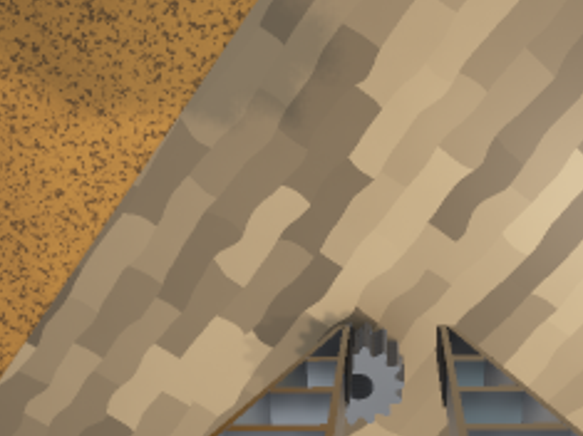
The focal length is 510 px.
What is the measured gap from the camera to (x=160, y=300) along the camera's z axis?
9.92 inches

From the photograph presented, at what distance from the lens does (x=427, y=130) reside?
19.8 centimetres

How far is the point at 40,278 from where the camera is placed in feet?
0.848

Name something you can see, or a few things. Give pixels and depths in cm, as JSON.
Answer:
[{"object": "gear", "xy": [378, 370], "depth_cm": 22.6}]

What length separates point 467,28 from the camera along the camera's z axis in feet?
0.588

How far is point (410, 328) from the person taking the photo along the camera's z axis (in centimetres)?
23.6

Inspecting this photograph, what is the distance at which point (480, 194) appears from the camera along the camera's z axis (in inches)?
8.06

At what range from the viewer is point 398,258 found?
22.3 centimetres
